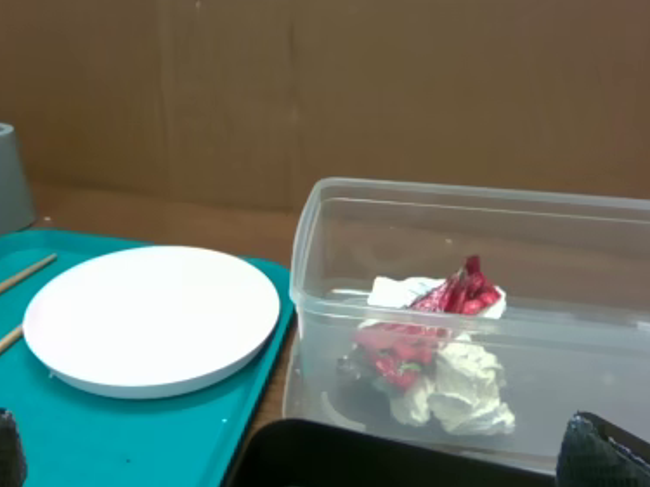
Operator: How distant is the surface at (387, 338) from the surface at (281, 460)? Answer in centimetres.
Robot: 8.5 cm.
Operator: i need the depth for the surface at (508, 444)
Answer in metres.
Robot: 0.321 m.
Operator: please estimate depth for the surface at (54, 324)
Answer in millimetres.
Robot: 397 mm.
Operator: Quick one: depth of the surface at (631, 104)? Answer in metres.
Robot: 0.535 m.
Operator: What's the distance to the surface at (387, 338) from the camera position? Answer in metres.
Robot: 0.296 m.
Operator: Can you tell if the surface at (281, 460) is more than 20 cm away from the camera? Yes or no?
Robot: Yes.
